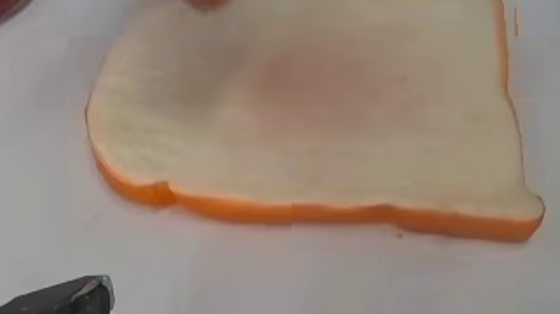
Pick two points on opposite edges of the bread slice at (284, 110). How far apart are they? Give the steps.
Physical span ≈ 13.1 cm
Edge pixels: (88, 109), (513, 113)
Span in pixels = sqrt((513 - 88)^2 + (113 - 109)^2) = 425 px
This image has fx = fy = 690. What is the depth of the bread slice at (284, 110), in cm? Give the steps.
Depth = focal length * physical span / span in pixels = 690 * 13.1 / 425 = 21.3 cm
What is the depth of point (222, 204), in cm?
19.4
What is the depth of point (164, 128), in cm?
20.9
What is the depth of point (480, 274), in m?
0.184
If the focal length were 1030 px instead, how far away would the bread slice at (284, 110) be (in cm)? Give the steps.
Depth = focal length * physical span / span in pixels = 1030 * 13.1 / 425 = 31.7 cm
